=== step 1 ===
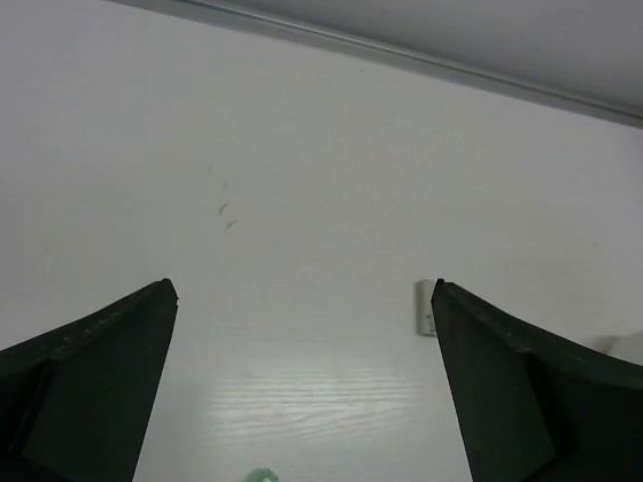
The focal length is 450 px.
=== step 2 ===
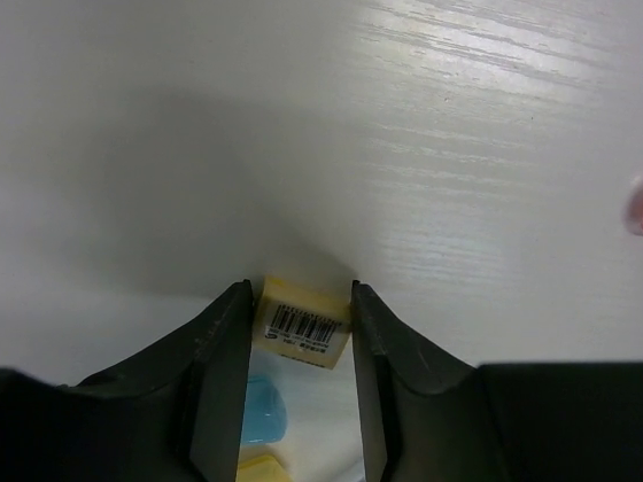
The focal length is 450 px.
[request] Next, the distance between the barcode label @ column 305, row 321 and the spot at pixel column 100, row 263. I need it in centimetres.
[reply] 6.8 centimeters
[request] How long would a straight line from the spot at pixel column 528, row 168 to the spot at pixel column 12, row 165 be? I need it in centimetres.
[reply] 15.3 centimeters
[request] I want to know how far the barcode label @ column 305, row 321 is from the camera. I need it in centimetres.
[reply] 14.6 centimeters
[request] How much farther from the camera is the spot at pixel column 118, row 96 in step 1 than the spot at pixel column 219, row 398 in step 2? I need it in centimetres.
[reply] 30.6 centimeters
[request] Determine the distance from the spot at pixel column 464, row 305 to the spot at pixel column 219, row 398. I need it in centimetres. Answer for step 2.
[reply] 9.5 centimeters
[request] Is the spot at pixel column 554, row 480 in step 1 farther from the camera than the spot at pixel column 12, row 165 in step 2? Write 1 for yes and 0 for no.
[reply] 0
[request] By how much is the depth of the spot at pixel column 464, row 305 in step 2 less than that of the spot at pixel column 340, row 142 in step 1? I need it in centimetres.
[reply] 32.4 centimeters
